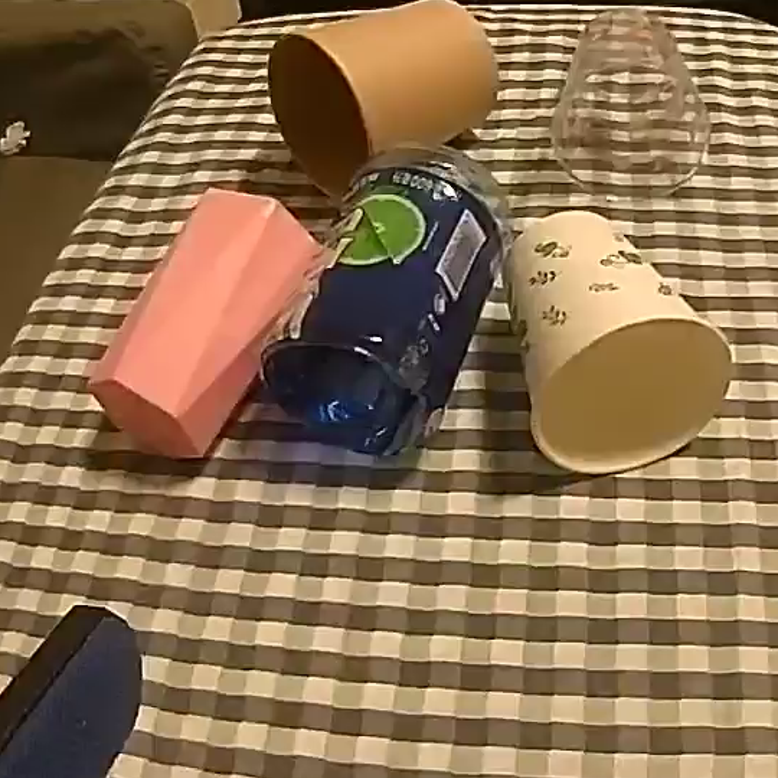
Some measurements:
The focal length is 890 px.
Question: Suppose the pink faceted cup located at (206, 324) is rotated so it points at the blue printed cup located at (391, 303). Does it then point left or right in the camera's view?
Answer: Right.

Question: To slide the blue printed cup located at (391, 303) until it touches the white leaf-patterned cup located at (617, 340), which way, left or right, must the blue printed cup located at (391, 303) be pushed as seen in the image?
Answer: Right.

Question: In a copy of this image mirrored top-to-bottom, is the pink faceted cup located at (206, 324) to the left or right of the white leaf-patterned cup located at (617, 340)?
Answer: Left.

